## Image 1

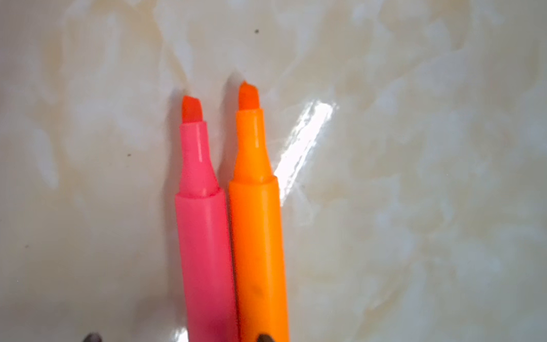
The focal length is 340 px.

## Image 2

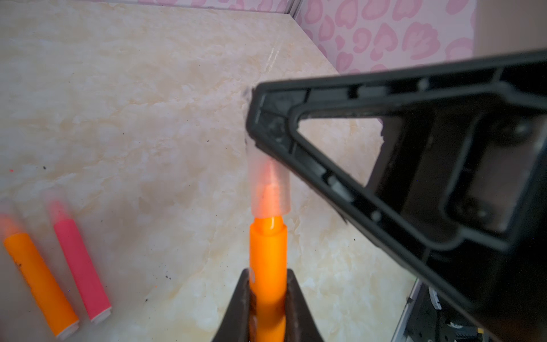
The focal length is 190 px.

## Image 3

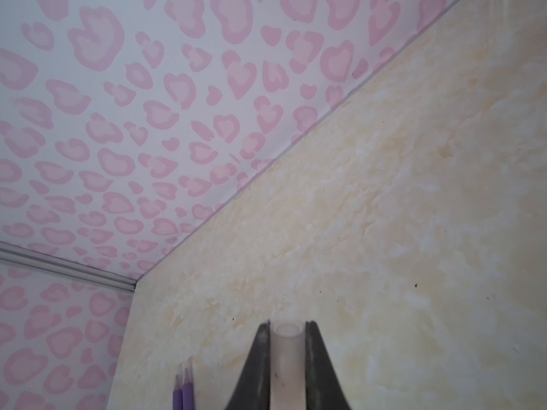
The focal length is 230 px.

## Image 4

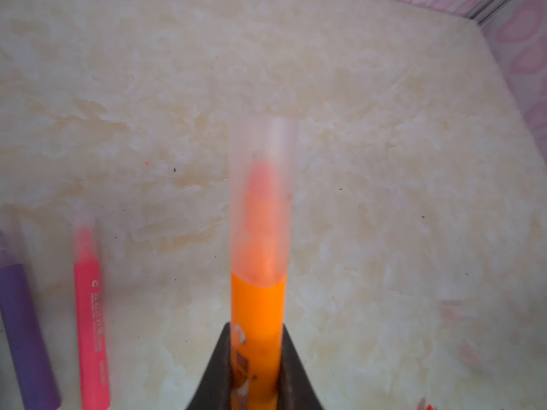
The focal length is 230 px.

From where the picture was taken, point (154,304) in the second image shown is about 19.8 cm away.
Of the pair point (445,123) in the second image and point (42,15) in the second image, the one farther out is point (42,15) in the second image.
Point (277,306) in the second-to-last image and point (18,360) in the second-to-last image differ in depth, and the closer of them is point (277,306) in the second-to-last image.
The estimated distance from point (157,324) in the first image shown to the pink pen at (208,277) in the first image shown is 2.8 cm.
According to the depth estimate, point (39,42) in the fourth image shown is 19.1 cm from the camera.
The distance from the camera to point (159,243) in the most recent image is 18.7 cm.
